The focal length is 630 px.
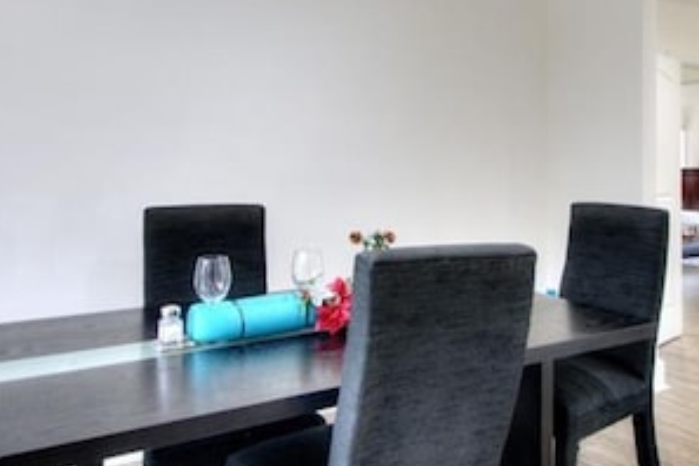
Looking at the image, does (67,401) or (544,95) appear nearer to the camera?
(67,401)

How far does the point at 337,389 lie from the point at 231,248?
109 cm

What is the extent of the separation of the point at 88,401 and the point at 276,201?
6.03 ft

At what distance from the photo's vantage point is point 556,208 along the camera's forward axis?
13.4 feet

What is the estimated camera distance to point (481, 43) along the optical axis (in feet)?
12.4

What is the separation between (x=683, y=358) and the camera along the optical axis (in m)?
4.09

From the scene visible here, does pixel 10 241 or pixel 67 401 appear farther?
pixel 10 241

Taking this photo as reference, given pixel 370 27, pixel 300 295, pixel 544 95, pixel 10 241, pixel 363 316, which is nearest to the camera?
pixel 363 316

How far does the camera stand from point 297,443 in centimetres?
179

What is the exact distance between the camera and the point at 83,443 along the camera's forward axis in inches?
47.6

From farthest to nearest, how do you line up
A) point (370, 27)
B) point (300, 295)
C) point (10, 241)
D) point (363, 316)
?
point (370, 27) > point (10, 241) > point (300, 295) > point (363, 316)

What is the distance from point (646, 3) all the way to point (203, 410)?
3339 mm

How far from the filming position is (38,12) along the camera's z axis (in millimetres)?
2528

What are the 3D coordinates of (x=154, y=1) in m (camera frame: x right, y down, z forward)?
(-0.85, -1.03, 2.75)

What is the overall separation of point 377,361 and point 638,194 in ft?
9.10

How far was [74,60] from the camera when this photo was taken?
2.61 metres

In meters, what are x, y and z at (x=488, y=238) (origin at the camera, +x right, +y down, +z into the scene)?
(0.87, 0.02, 3.94)

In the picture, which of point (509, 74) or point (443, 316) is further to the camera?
point (509, 74)

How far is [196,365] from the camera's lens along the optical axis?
63.8 inches

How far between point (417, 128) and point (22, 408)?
8.70 feet

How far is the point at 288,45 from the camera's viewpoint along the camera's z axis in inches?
122

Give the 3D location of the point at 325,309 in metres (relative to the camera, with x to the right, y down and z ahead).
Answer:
(-0.06, 0.21, 1.88)

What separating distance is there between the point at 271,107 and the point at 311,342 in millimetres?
1593
